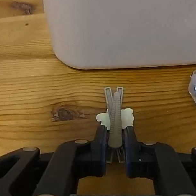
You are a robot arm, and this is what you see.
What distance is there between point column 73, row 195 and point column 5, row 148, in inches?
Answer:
4.9 inches.
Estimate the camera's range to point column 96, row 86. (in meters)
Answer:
0.209 meters.
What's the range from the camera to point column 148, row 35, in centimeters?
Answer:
17.2 centimeters.
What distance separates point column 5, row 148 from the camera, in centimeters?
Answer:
17.2 centimeters.
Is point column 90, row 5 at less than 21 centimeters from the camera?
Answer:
Yes.
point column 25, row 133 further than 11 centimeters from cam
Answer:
Yes.
